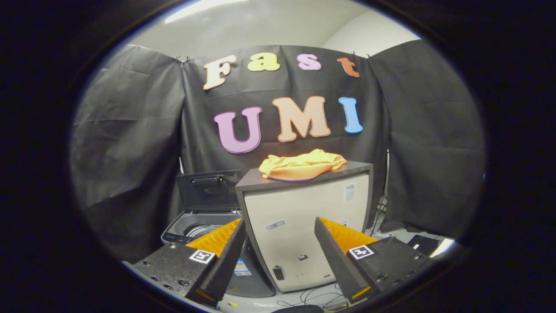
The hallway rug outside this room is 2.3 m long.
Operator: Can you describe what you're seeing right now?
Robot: Through a round fisheye view, I see two gripper jaws in front of a pale cabinet-like unit with a crumpled yellow-orange item on top, and colourful letters spelling "Fast UMI" on a black curtain behind.
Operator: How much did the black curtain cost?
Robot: I can't tell its price from the photo.
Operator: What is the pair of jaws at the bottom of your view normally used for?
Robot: They are normally used for gripping and holding objects.
Operator: From this vantage point, how far off is the pale cabinet-like appliance at (308, 217)? Answer in centimetres. Leave out the unit.
Robot: 32.4
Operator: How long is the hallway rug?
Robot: It's 2.3 m long.
